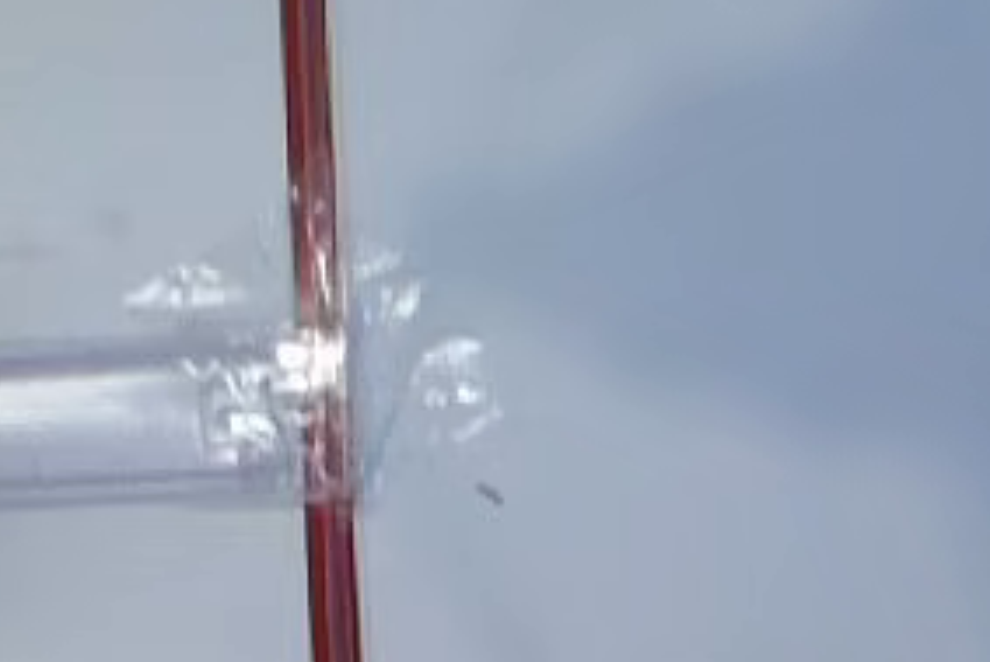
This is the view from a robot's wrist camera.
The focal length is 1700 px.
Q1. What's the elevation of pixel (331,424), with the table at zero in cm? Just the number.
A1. 0.0

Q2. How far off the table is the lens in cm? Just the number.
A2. 35.8

